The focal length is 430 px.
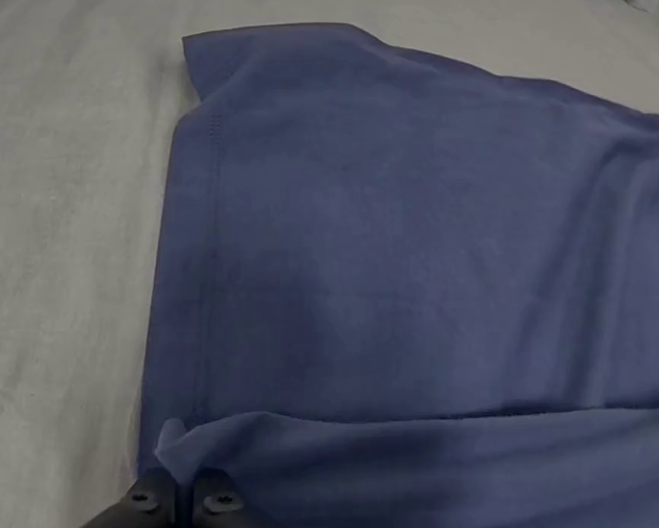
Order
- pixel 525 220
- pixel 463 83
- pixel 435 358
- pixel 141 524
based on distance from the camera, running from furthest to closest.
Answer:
pixel 463 83 > pixel 525 220 > pixel 435 358 > pixel 141 524

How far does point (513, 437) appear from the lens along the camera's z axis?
0.131m

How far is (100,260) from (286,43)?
140mm

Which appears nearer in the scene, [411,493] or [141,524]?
[141,524]

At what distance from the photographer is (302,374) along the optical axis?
128 mm

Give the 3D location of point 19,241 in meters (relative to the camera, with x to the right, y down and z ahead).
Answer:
(-0.112, -0.010, 0.129)

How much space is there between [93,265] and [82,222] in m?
0.021

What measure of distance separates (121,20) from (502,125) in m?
0.239

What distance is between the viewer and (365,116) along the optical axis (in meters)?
0.191

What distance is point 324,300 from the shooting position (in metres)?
0.141

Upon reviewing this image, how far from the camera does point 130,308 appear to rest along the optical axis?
0.126 meters

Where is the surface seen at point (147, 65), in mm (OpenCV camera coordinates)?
(-91, -109, 202)

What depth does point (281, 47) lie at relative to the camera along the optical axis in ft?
0.640

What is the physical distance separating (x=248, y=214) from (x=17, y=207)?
0.306 ft

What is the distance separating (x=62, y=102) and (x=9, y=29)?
0.136 m

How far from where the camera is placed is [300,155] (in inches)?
6.75

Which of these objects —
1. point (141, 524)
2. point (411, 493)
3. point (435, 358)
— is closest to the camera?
point (141, 524)

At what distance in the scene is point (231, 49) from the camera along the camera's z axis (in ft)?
0.642

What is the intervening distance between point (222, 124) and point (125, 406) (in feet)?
0.398

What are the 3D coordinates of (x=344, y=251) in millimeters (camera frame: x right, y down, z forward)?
(5, -5, 153)

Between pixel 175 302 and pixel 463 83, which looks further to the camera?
pixel 463 83

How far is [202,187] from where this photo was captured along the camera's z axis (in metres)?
0.155
